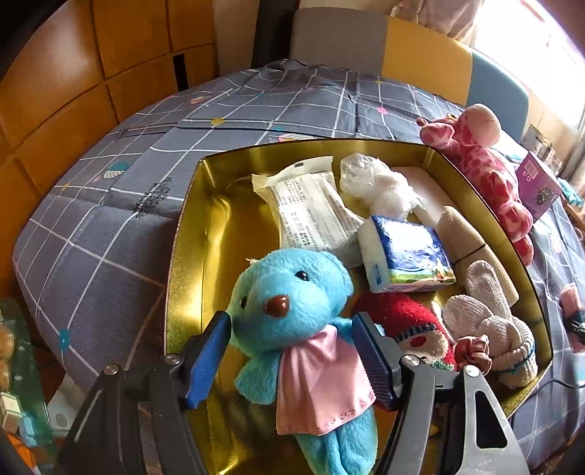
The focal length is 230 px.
(1) Report the depth value at pixel (x=157, y=153). No need to be exact. Reply in plain English.
Solution: Measured from the camera, pixel (x=157, y=153) is 30 centimetres away.
(2) Which is nearer to the camera, would you say: pixel (x=202, y=334) or pixel (x=251, y=238)? Reply in plain English.
Solution: Looking at pixel (x=202, y=334) and pixel (x=251, y=238), the camera sits closer to pixel (x=202, y=334).
(3) Which of these is closer to the viewer: pixel (x=346, y=106) or pixel (x=214, y=325)? Reply in plain English.
Solution: Of pixel (x=346, y=106) and pixel (x=214, y=325), the shallower in depth is pixel (x=214, y=325).
(4) What's nearer the camera in this picture, pixel (x=233, y=147) or pixel (x=428, y=117)? Reply in plain English.
Solution: In this photo, of pixel (x=233, y=147) and pixel (x=428, y=117), the one closer to the camera is pixel (x=233, y=147).
(5) Estimate, in the real 3D scene, the distance from pixel (x=428, y=117) to pixel (x=214, y=325). No need to be exact. Reply in plain English.
Solution: A string stretched from pixel (x=428, y=117) to pixel (x=214, y=325) would measure 64 centimetres.
(6) Distance between pixel (x=233, y=147) and pixel (x=346, y=106) please
No need to be exact. Reply in plain English.
Solution: Measured in 3D, the distance from pixel (x=233, y=147) to pixel (x=346, y=106) is 27 centimetres.
